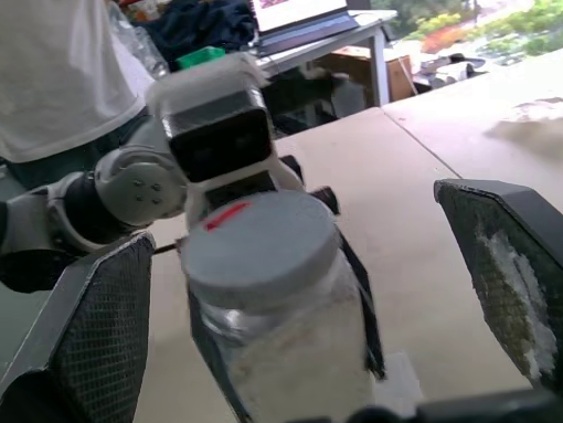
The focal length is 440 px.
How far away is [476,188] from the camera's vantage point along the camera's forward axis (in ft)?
0.28

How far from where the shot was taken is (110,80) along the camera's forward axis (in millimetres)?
1016

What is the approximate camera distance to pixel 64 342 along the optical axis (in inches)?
2.42

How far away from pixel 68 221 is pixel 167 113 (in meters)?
0.17

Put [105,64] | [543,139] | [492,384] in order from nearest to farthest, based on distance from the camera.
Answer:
1. [492,384]
2. [543,139]
3. [105,64]

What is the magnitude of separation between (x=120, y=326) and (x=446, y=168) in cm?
45.7

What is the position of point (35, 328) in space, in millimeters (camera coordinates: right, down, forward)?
(-37, 18, 63)

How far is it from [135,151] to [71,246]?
93mm

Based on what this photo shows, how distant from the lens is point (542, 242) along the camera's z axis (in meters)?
0.07

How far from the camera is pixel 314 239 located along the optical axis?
0.11m

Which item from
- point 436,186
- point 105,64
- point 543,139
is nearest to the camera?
point 436,186

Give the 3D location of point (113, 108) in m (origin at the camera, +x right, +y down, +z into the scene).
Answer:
(-0.410, -0.250, 1.025)

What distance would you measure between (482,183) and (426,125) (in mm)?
527

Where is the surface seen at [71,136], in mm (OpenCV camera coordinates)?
(-496, -177, 985)

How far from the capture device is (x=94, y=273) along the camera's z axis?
0.241ft

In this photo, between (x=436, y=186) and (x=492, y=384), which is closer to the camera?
(x=436, y=186)

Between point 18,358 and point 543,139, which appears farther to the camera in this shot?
point 543,139

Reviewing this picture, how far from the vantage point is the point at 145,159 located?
27.7cm

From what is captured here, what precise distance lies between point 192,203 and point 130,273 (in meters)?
0.12

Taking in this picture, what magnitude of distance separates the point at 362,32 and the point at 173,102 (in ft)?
4.03

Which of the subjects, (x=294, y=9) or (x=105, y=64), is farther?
(x=294, y=9)

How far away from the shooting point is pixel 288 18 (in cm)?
149.0

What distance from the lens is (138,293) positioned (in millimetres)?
90
